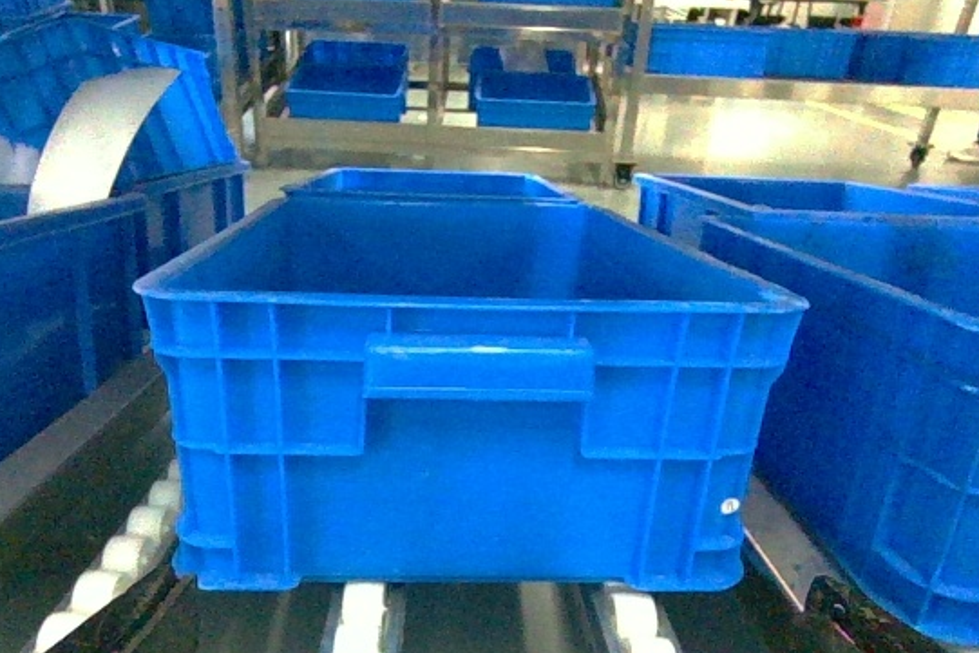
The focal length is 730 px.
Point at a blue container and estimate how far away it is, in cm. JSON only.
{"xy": [467, 409], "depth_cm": 35.6}
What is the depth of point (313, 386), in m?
0.35
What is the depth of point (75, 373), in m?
0.60
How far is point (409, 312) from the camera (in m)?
0.33
